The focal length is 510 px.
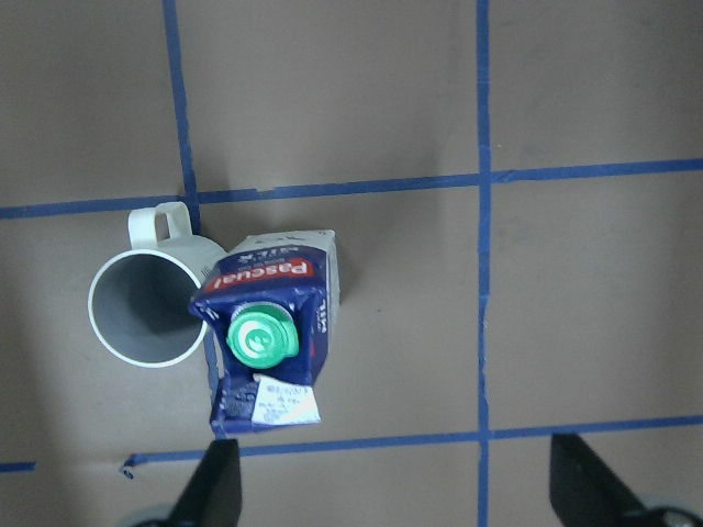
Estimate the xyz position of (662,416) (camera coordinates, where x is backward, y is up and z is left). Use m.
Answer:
(-0.475, -0.143, -0.289)

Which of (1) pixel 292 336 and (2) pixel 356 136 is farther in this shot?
(2) pixel 356 136

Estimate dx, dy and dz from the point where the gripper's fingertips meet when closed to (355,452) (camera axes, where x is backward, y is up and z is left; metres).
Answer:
(-0.319, -0.120, 0.010)

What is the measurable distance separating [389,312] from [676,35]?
322 mm

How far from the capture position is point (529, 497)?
0.49m

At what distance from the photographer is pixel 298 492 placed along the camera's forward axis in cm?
48.7

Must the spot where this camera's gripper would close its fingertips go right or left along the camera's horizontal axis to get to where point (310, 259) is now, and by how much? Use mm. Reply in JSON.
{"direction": "left", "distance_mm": 36}

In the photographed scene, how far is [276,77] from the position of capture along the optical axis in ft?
1.33

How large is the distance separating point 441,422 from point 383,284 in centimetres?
14.2

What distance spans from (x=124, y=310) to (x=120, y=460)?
183 mm

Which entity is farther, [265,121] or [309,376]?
[265,121]

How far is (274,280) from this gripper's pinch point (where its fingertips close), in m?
0.12

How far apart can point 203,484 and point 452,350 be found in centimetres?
36.2

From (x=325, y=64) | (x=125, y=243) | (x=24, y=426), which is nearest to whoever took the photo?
(x=325, y=64)

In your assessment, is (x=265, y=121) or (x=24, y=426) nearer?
(x=265, y=121)

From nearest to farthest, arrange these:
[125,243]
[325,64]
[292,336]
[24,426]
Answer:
1. [292,336]
2. [325,64]
3. [125,243]
4. [24,426]

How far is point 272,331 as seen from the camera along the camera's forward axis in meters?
0.25

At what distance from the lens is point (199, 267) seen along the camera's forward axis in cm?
35.9

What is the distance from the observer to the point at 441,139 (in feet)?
1.38

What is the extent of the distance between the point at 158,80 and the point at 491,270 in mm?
316

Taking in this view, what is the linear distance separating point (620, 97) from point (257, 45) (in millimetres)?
295

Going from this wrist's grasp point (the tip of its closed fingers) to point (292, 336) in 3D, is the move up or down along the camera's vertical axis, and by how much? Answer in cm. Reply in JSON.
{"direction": "up", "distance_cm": 2.2}

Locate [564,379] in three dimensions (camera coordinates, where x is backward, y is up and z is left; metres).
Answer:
(-0.466, -0.106, -0.192)

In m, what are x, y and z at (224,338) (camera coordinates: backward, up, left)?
(-0.256, -0.038, 0.065)

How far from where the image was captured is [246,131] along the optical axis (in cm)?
41.6

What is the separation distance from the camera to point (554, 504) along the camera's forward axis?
143mm

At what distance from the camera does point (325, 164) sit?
42.2 centimetres
